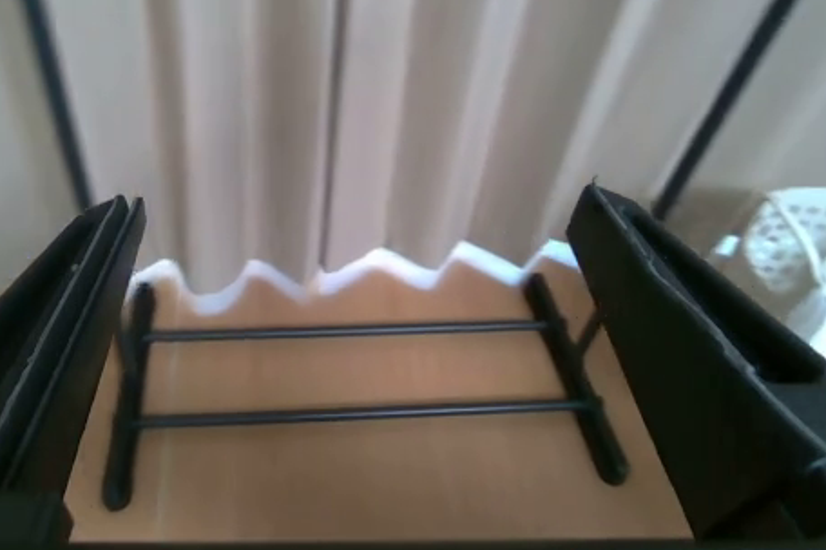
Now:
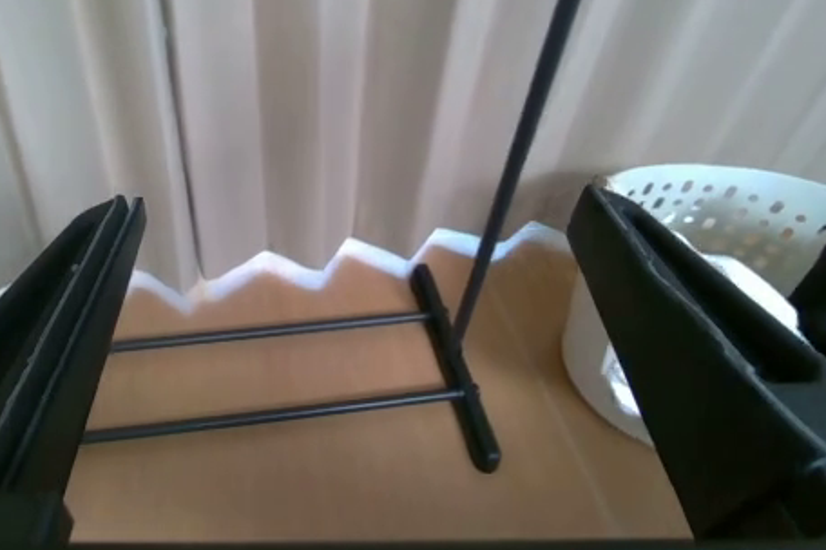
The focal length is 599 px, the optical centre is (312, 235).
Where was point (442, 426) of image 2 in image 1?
[564, 435]
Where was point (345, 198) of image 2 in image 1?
[467, 202]
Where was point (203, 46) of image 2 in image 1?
[366, 44]
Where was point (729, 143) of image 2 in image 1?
out of view
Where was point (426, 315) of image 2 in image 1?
[542, 324]
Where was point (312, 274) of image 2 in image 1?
[426, 274]
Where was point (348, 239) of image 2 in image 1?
[461, 242]
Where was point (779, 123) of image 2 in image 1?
out of view
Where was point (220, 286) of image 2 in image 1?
[335, 280]
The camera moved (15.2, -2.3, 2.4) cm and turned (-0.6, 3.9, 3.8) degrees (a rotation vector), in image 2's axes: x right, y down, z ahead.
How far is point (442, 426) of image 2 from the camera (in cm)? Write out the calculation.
Match in image 1: (564, 435)
Lens distortion: small
Without the rotation = (564, 435) rotated by (0.6, -3.9, -3.8) degrees = (529, 408)
Shift in x = 529 - 442 = 87 px
Pixels from centre = 529 - 312 = 217 px
Depth = (focal length × move right - pixels from centre × move ahead) / shift = (599 × 15.2 - 217 × 2.4) / 87 = (9104.8 - 520.8) / 87 = 8584 / 87 = 98.7 cm
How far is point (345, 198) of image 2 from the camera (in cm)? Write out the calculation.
Match in image 1: (467, 202)
Lens distortion: small
Without the rotation = (467, 202) rotated by (0.6, -3.9, -3.8) degrees = (422, 188)
Shift in x = 422 - 345 = 77 px
Pixels from centre = 422 - 312 = 110 px
Depth = (focal length × move right - pixels from centre × move ahead) / shift = (599 × 15.2 - 110 × 2.4) / 77 = (9104.8 - 264) / 77 = 8840.8 / 77 = 114.8 cm
